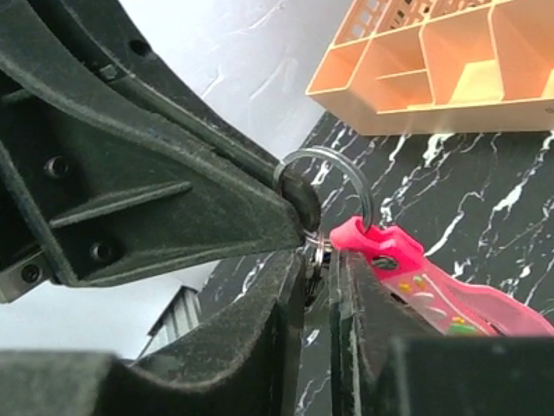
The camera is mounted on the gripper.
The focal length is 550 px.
1. Estimate the left/right move needed to align the gripper with the pink tag. Tell me briefly.
4.1 centimetres right, approximately.
